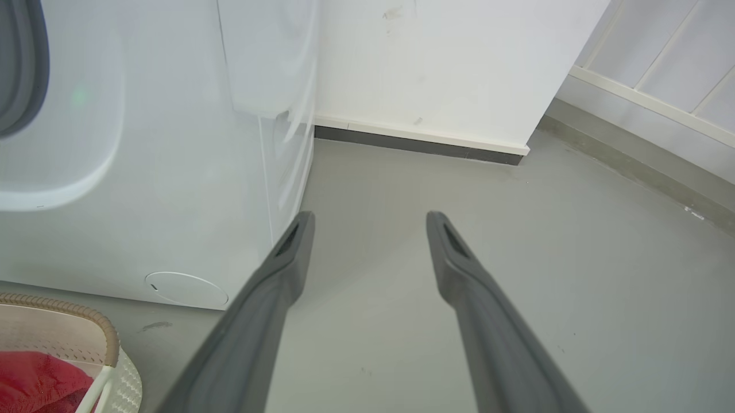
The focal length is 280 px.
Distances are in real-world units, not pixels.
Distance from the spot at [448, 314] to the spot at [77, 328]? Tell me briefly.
About 542 mm apart.

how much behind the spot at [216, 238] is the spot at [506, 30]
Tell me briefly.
Something like 369 mm.

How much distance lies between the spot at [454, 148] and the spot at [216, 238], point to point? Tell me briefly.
About 774 mm.

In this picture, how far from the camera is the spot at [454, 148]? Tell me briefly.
It's about 909 mm away.

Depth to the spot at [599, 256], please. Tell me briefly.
695 mm, roughly.

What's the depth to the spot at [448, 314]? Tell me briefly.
528 mm.

